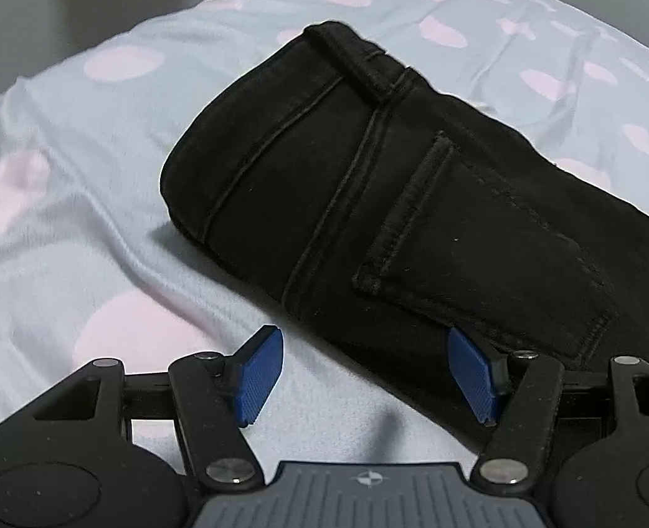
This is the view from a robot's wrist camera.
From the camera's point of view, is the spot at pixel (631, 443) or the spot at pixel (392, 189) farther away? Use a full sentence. Checking the spot at pixel (392, 189) against the spot at pixel (631, 443), the farther from the camera turns out to be the spot at pixel (392, 189).
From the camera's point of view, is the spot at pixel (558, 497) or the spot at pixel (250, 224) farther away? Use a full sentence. Checking the spot at pixel (250, 224) against the spot at pixel (558, 497), the farther from the camera turns out to be the spot at pixel (250, 224).
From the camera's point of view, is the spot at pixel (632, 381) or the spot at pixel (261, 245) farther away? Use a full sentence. Checking the spot at pixel (261, 245) against the spot at pixel (632, 381), the farther from the camera turns out to be the spot at pixel (261, 245).
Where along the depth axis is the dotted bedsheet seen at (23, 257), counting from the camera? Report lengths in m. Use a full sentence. The range from the camera to the dotted bedsheet seen at (23, 257) is 0.209 m.
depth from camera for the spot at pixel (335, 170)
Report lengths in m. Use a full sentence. From where the picture was taken, the spot at pixel (335, 170) is about 0.199 m away.
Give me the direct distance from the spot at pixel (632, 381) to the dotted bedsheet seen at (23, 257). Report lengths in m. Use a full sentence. Between the spot at pixel (632, 381) and the dotted bedsheet seen at (23, 257), the distance is 0.260 m.
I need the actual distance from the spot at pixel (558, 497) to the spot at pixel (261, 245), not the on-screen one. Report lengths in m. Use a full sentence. The 3D distance between the spot at pixel (558, 497) and the spot at pixel (261, 245) comes to 0.162 m.
